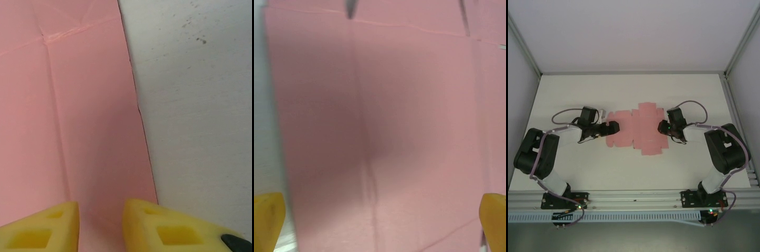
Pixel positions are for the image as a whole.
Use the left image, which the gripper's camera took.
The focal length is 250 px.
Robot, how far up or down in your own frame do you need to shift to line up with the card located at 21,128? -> Up: 2.0 cm.
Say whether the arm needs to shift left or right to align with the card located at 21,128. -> Left.
